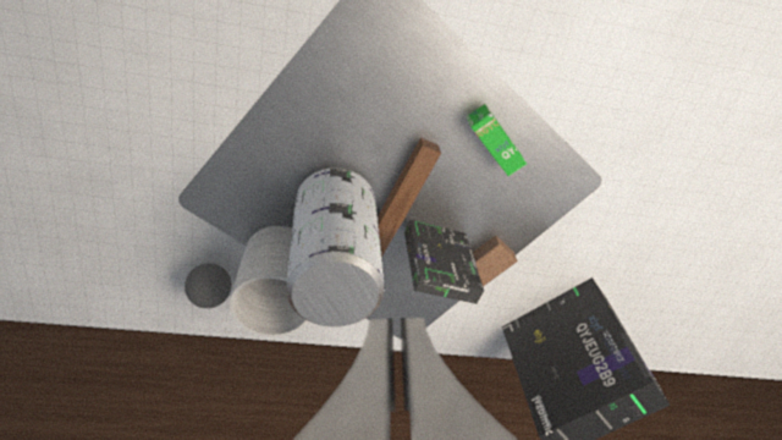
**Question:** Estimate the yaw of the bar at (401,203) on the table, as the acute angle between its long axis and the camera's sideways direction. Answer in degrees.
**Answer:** ~64°

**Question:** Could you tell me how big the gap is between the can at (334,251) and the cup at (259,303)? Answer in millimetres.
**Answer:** ~9 mm

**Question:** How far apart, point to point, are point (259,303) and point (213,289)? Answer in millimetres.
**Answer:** ~41 mm

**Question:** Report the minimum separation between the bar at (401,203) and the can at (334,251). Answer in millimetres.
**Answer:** ~7 mm

